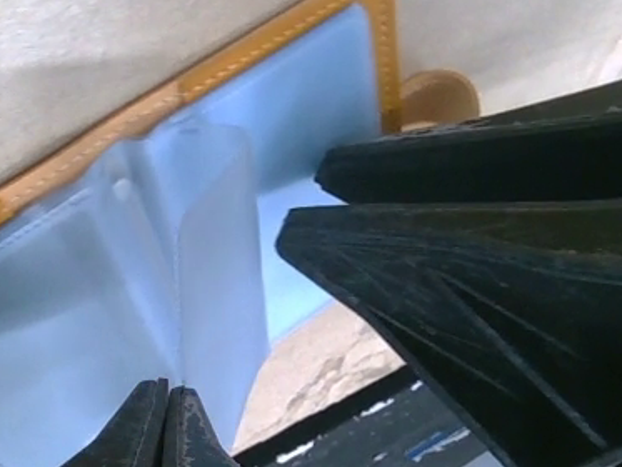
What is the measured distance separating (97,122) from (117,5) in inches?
0.95

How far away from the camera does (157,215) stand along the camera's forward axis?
16.4 cm

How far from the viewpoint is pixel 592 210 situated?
0.432 feet

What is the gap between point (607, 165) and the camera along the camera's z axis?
0.511 ft

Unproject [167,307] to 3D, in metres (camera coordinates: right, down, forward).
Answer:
(-0.038, 0.019, 0.183)

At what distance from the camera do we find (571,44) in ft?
0.821

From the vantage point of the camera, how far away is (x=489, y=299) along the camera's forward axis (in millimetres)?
151

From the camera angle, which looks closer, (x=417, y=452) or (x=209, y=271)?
(x=209, y=271)

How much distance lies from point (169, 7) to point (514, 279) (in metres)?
0.086

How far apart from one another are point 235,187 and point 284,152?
0.058ft

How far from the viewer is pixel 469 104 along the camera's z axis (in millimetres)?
218

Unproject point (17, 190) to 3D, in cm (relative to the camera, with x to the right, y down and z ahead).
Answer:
(-5.9, -0.9, 13.9)

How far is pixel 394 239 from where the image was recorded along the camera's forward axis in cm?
15.0

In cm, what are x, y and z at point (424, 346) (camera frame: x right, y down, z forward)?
(2.5, 2.6, 16.6)

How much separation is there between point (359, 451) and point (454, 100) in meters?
0.180

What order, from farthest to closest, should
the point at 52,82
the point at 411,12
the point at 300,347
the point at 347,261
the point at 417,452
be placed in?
the point at 417,452 > the point at 300,347 > the point at 411,12 > the point at 347,261 > the point at 52,82

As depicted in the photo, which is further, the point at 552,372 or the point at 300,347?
the point at 300,347

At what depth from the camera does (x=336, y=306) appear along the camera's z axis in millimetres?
250

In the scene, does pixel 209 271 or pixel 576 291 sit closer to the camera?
pixel 576 291

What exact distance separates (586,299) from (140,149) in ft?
0.305

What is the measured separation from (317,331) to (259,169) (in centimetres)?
9.2

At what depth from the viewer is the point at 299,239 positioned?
16.3 cm

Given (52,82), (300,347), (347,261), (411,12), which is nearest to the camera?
(52,82)
